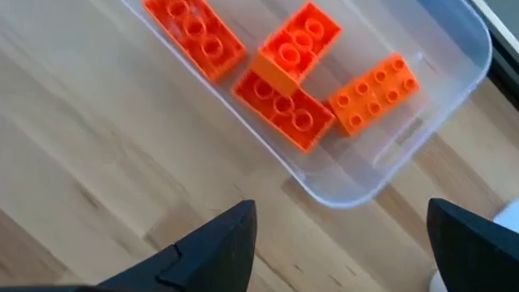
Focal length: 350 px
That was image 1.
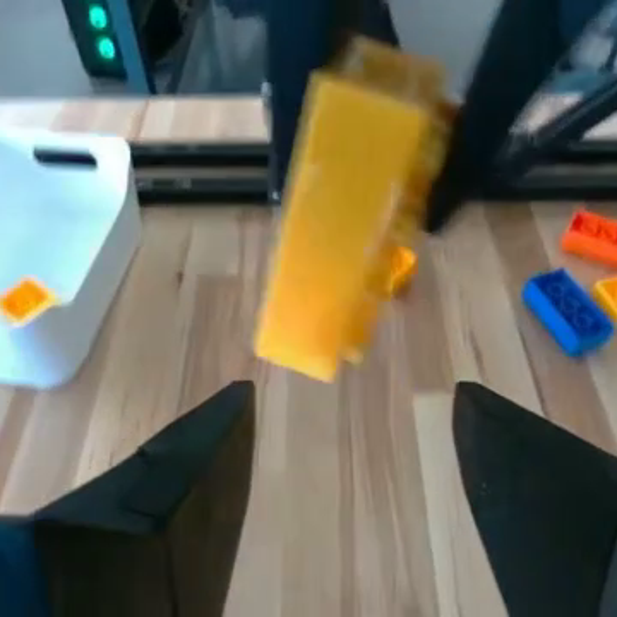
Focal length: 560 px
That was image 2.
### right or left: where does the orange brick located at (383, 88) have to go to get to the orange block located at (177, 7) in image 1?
Left

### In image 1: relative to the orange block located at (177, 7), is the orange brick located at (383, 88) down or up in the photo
Down

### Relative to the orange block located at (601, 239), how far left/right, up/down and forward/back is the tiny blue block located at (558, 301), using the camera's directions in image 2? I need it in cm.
Left: 5 cm, down: 5 cm and back: 4 cm

